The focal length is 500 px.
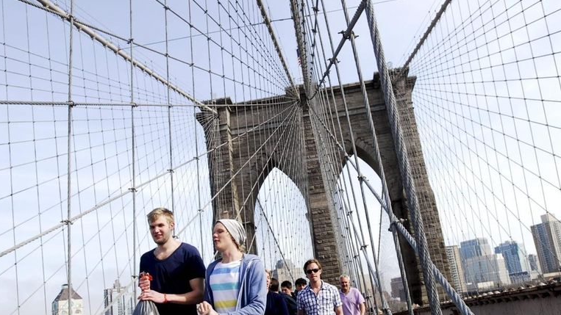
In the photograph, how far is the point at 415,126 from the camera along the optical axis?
15.0m

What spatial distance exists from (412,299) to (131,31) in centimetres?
1187

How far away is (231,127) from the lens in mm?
15114

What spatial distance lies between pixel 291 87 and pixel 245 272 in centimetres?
1220

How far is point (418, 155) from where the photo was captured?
47.8ft

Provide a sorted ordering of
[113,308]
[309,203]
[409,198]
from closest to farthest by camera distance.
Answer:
1. [409,198]
2. [113,308]
3. [309,203]

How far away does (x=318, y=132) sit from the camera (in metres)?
11.1

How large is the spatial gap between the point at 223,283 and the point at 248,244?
501 inches

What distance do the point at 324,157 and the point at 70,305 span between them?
8.23m

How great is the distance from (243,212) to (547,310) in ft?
28.9

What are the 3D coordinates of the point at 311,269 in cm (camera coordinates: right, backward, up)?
(18, -298, -67)

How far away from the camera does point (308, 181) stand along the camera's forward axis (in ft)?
46.8

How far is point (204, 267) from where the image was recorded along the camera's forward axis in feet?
5.56

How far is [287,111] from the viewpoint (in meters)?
13.3

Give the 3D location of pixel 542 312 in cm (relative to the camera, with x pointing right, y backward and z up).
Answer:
(336, -644, -199)

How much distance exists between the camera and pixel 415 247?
187 centimetres

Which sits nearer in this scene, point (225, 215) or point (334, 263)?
point (225, 215)

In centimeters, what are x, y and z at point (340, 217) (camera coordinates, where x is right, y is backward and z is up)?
(104, -878, -105)

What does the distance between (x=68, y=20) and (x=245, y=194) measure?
1114cm

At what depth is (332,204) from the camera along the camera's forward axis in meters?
9.99

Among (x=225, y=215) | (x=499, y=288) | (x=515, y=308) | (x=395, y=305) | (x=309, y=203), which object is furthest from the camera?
(x=395, y=305)

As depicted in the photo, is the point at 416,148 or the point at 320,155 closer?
the point at 320,155

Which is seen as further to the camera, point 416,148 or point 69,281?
point 416,148
